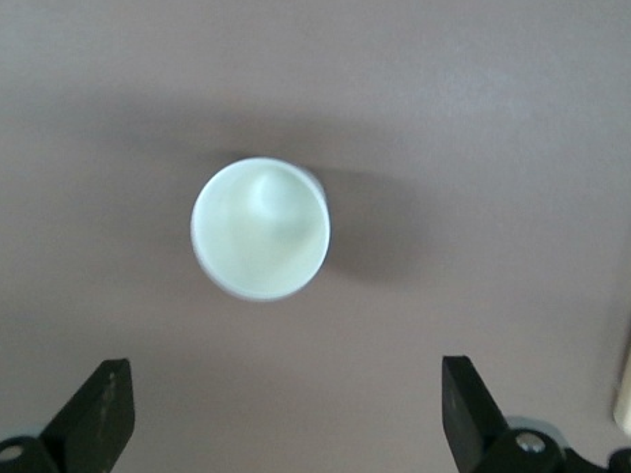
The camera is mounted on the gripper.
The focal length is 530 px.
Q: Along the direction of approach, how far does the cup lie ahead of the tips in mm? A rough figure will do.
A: 191 millimeters
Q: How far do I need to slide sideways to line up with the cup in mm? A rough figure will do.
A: 29 millimeters left
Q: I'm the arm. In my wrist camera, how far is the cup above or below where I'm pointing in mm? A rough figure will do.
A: 10 millimeters up
